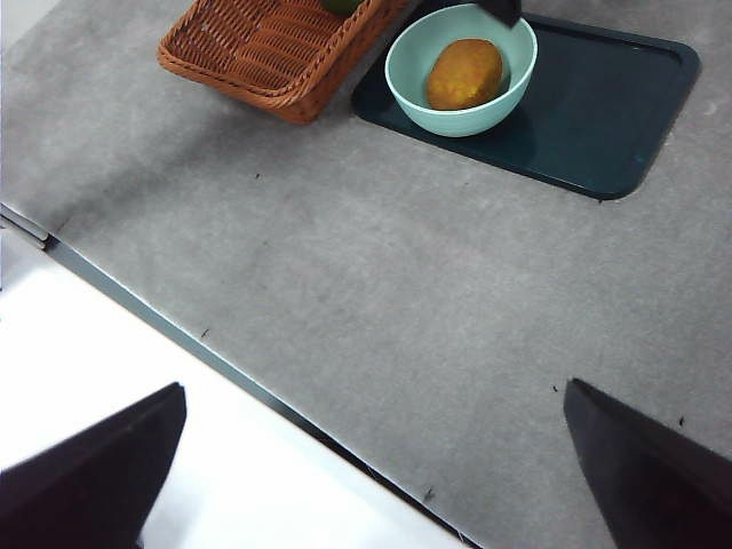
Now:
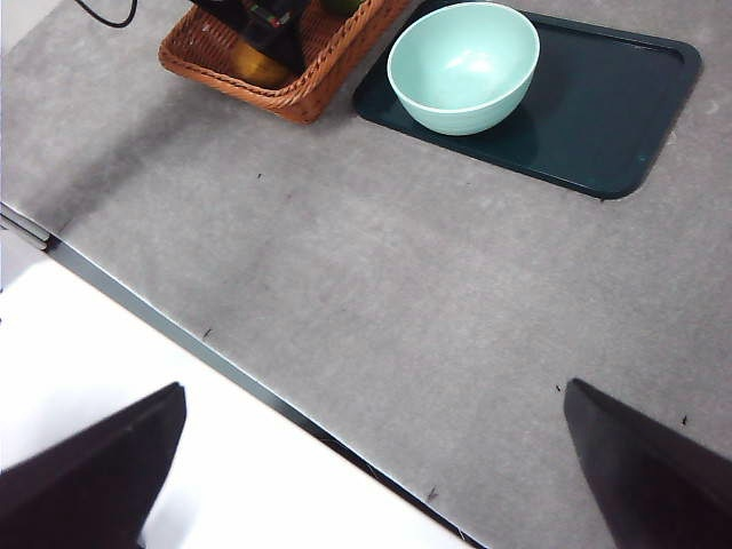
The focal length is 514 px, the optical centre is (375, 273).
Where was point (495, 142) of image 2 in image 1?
[493, 143]
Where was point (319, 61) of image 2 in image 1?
[318, 61]
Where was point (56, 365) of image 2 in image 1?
[54, 365]
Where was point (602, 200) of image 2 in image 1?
[600, 201]
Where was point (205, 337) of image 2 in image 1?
[203, 338]
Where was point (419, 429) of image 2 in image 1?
[416, 429]
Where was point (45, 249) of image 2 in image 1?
[44, 249]
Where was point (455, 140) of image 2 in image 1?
[453, 141]
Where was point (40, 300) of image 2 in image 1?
[38, 299]
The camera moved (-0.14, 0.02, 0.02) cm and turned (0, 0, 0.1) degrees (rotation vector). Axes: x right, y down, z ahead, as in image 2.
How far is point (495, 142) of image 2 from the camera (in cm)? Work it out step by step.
Same point in image 1: (493, 143)
Lens distortion: small
With the camera's turn undone = (493, 143) rotated by (0, 0, -0.1) degrees = (493, 143)
Disparity in x = 493 - 495 = -2 px, too small to triangulate
Depth by eye: about 43.5 cm
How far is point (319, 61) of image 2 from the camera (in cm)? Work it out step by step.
Same point in image 1: (318, 61)
Lens distortion: small
With the camera's turn undone = (318, 61) rotated by (0, 0, -0.1) degrees = (318, 61)
Disparity in x = 318 - 319 = -1 px, too small to triangulate
Depth by eye: about 44.5 cm
